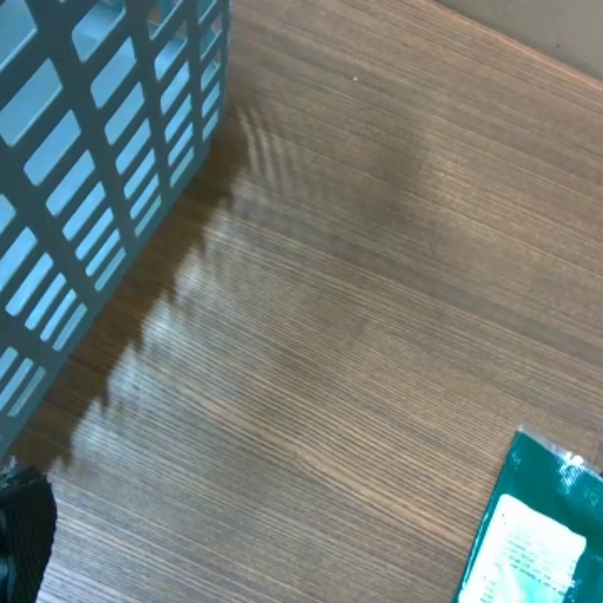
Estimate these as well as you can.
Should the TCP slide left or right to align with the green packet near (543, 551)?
The green packet near (543, 551)? right.
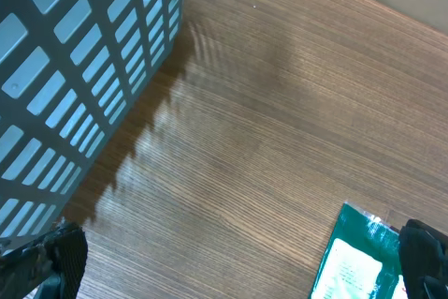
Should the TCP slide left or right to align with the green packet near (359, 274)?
The green packet near (359, 274)? right.
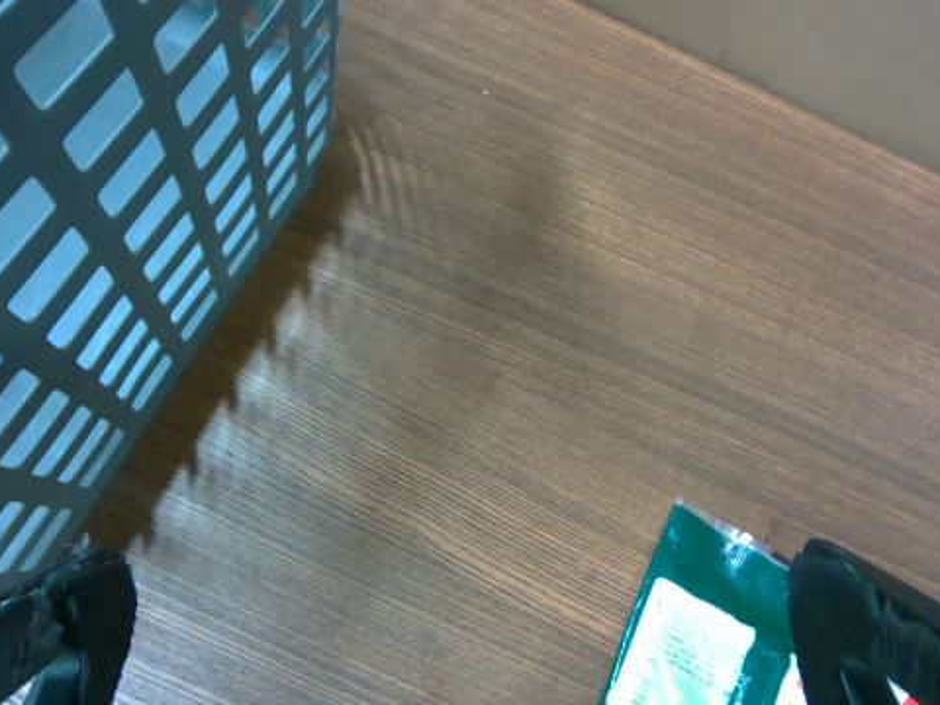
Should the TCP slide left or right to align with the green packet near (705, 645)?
The green packet near (705, 645)? right.
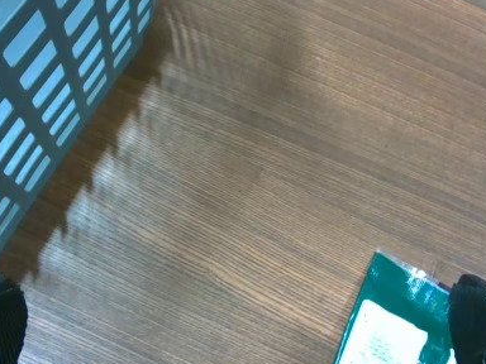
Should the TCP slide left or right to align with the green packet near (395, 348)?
The green packet near (395, 348)? right.
